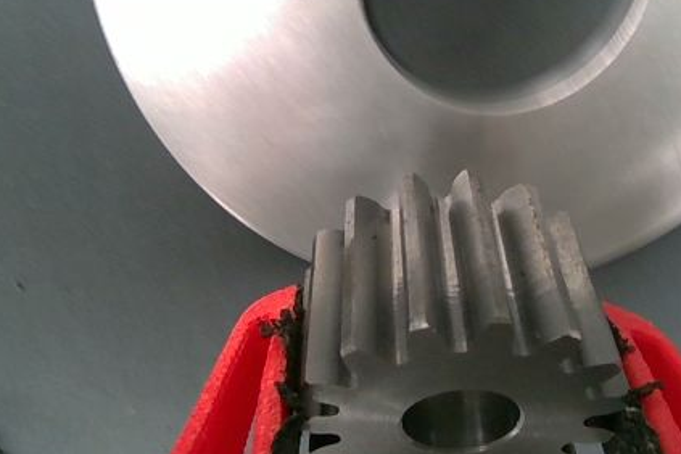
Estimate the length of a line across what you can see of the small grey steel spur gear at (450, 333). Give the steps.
True span: about 3.8 cm
Opposite edges: (302, 385), (593, 285)
Span in pixels = sqrt((593 - 302)^2 + (385 - 285)^2) = 308 px
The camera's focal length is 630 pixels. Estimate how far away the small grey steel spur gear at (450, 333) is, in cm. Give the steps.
Distance = focal length * true span / span in pixels = 630 * 3.8 / 308 = 7.8 cm
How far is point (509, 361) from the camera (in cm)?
7.2
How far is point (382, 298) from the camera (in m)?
0.076
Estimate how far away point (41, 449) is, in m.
0.158
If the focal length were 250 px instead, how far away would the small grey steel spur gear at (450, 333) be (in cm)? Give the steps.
Distance = focal length * true span / span in pixels = 250 * 3.8 / 308 = 3.1 cm
